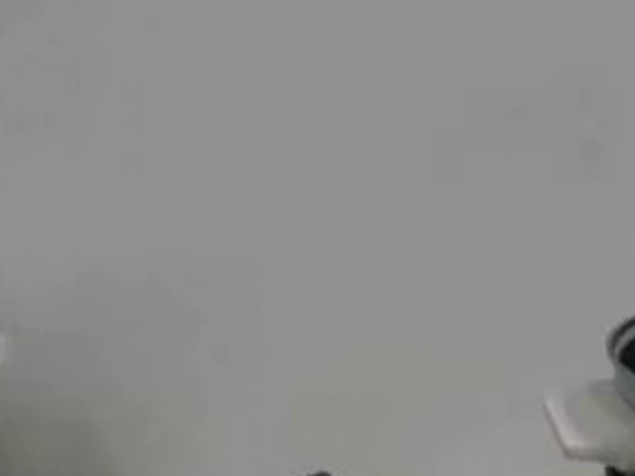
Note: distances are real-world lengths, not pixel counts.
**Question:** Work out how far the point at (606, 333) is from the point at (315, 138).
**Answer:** 32.4 cm

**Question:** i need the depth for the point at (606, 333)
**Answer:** 65.9 cm

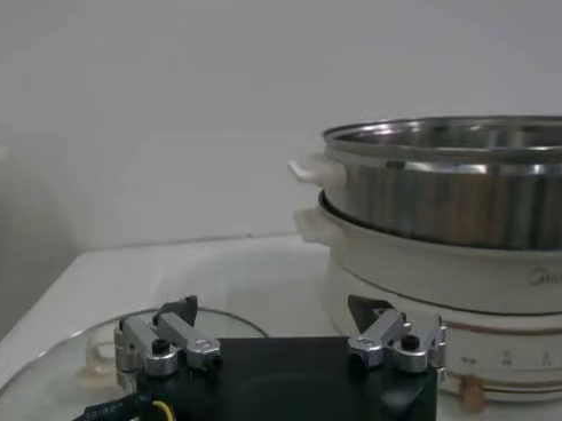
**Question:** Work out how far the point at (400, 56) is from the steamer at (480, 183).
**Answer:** 47.9 cm

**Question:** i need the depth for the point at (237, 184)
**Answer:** 69.8 cm

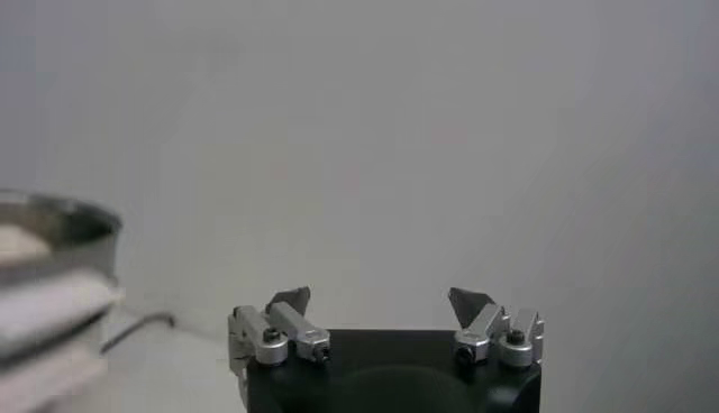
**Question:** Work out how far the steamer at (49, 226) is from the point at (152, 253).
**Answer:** 21.6 cm

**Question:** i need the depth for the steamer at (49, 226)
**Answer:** 40.3 cm

